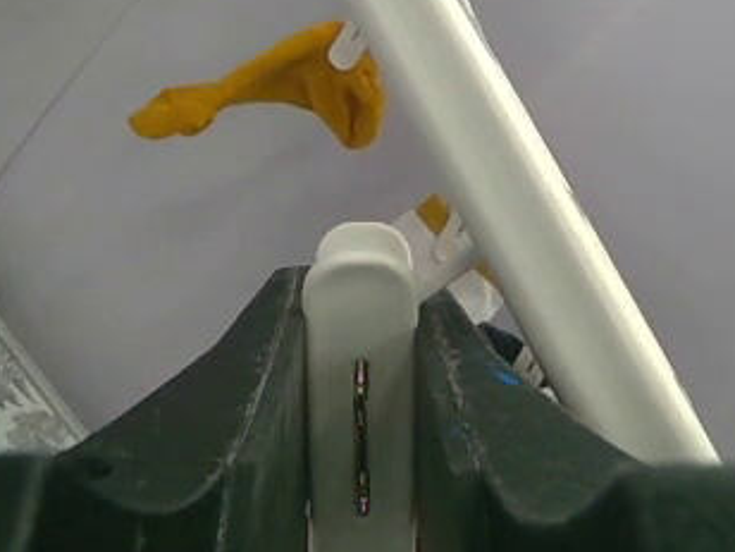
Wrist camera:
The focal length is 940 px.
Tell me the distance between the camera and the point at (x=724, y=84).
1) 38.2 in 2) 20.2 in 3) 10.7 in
2
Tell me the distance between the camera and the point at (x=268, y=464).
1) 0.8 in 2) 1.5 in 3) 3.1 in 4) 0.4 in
3
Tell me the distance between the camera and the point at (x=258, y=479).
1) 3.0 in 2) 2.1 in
1
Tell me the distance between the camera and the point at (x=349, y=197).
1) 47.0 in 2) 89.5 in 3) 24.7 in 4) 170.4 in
3
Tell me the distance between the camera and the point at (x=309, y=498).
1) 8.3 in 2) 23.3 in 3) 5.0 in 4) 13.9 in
3
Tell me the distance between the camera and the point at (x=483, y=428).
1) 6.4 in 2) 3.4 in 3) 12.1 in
2
